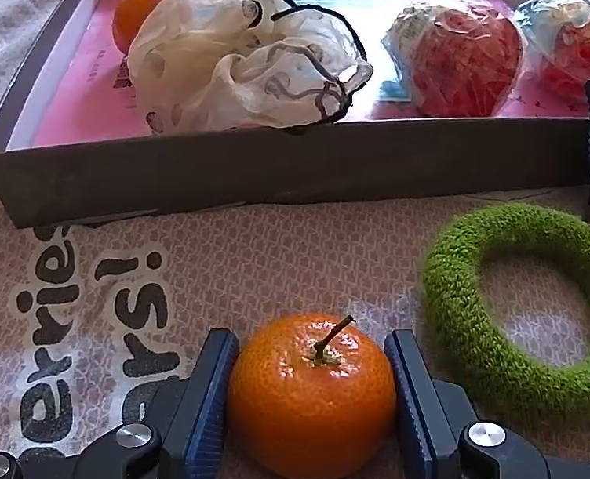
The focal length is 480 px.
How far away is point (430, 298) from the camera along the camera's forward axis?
0.125 meters

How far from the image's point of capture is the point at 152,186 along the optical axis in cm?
15.5

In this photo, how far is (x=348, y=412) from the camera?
0.303 feet

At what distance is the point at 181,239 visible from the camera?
158 millimetres

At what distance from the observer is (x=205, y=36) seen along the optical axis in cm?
15.3

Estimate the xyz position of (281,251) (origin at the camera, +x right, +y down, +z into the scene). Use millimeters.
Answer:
(-4, 4, 156)

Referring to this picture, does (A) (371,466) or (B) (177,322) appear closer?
(A) (371,466)

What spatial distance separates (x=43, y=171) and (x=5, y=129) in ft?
0.117

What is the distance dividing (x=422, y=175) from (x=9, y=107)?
16.2 centimetres

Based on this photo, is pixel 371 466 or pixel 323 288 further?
pixel 323 288

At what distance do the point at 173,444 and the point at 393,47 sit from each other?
0.573 ft

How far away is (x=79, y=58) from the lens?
0.757ft

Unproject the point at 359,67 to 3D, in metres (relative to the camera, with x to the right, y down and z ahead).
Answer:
(0.021, -0.056, 0.151)

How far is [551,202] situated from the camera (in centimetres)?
17.4

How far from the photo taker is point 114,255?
15.3 cm

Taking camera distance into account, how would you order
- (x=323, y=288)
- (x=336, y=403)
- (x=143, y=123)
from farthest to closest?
(x=143, y=123), (x=323, y=288), (x=336, y=403)

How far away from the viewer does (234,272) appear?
0.151 m

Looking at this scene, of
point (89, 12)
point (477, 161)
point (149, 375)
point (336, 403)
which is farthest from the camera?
point (89, 12)

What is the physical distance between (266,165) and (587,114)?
0.172 metres

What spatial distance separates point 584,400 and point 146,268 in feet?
0.434

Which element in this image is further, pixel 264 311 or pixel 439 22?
pixel 439 22

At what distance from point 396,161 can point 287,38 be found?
0.056 metres

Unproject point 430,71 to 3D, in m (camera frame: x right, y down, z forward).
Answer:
(0.053, -0.066, 0.177)
